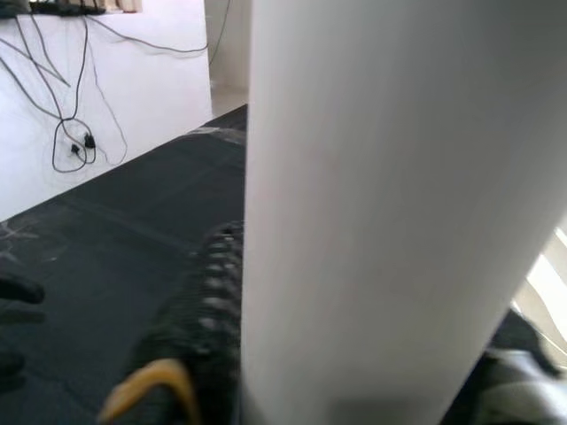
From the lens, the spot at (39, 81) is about 105 centimetres away.
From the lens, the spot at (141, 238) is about 44 centimetres away.
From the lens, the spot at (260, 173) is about 6 centimetres away.
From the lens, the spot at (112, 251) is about 42 centimetres away.
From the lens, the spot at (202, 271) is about 7 centimetres away.
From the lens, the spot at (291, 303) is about 6 centimetres away.
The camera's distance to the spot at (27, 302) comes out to 35 centimetres.
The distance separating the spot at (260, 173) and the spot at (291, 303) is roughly 2 centimetres.
